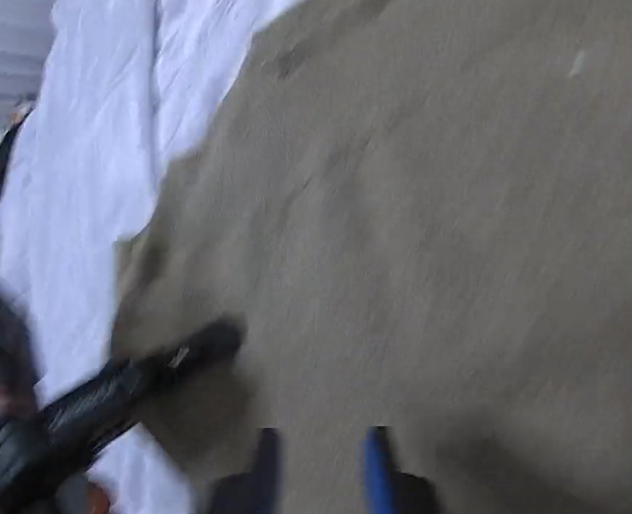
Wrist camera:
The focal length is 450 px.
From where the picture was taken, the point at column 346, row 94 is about 19 centimeters away.
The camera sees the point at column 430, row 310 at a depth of 15 centimeters.
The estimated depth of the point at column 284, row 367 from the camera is 20 centimeters.
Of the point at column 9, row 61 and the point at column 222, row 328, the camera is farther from the point at column 9, row 61.
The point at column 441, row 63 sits 16 centimeters from the camera.
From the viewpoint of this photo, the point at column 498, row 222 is 14 centimeters away.
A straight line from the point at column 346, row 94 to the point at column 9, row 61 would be 188 centimeters long.
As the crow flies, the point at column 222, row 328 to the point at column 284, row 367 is 5 centimeters.
